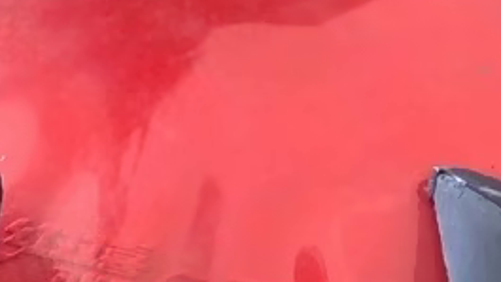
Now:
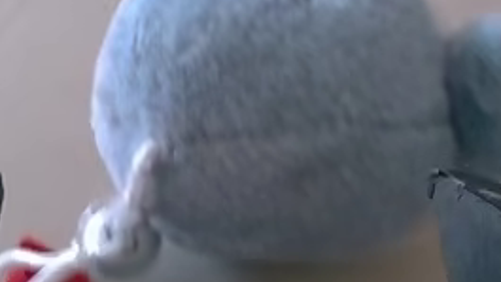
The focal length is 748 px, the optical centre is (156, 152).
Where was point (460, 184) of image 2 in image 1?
on the gripper
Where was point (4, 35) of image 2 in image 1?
out of view
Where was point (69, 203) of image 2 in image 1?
out of view
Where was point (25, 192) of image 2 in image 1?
out of view
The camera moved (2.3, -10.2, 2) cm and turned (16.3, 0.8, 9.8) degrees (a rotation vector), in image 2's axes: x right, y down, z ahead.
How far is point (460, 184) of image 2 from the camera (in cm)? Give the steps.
In image 1: it moves with the camera, so can't triangulate
Estimated depth ≈ 11.1 cm
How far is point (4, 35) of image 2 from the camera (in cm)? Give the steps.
In image 1: out of view, so can't triangulate
Estimated depth ≈ 26.6 cm
